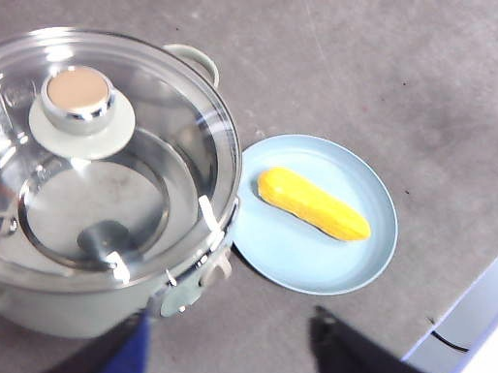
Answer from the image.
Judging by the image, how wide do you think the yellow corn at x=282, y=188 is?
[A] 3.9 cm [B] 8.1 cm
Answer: [A] 3.9 cm
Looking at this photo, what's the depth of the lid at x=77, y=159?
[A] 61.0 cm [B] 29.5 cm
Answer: [B] 29.5 cm
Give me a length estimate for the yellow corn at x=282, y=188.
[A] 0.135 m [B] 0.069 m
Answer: [A] 0.135 m
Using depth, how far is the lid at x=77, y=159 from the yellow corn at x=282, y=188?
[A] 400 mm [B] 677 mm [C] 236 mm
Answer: [C] 236 mm
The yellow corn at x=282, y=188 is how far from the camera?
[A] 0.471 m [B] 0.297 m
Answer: [A] 0.471 m
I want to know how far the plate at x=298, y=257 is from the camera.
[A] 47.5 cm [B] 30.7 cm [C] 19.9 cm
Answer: [A] 47.5 cm
